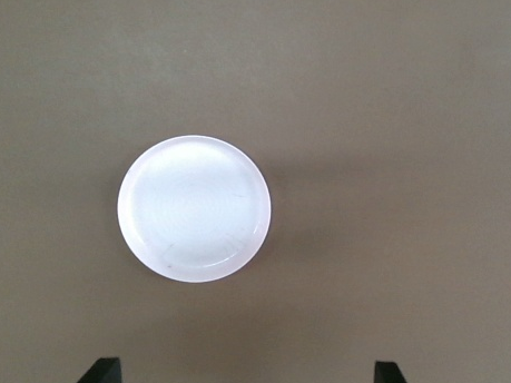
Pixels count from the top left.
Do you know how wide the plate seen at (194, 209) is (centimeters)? around 18.4cm
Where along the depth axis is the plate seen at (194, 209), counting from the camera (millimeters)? around 543mm
